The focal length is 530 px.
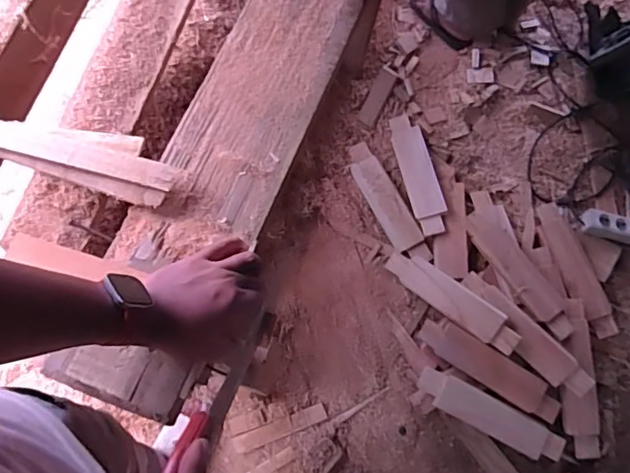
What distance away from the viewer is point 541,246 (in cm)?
129.6

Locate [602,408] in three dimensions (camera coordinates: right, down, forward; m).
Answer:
(0.663, 0.396, 1.212)

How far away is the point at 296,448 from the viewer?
119.7 centimetres

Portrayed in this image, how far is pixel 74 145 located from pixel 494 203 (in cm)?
101.9

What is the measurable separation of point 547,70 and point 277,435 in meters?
1.175

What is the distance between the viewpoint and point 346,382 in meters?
1.219

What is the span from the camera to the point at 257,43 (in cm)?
70.9

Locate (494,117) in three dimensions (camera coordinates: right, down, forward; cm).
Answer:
(47.7, -31.5, 140.0)

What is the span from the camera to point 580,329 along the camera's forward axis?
1206 millimetres

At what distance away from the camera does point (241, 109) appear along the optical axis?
0.686m

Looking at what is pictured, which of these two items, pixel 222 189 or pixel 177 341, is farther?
pixel 222 189

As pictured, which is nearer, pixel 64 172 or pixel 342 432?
pixel 64 172

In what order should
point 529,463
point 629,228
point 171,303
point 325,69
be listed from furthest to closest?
1. point 629,228
2. point 529,463
3. point 325,69
4. point 171,303

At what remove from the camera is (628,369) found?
1241mm

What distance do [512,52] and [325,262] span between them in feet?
2.541

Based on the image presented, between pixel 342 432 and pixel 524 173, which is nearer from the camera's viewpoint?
pixel 342 432

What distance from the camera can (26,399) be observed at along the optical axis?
0.541 m

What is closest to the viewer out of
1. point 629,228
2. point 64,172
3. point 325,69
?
point 64,172

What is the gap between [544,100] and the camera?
140.7 centimetres

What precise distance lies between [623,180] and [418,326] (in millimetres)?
654

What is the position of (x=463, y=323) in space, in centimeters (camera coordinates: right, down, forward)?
(34.6, 20.3, 122.8)

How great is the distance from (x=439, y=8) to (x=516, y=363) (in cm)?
91.2

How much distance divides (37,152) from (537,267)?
1081 millimetres
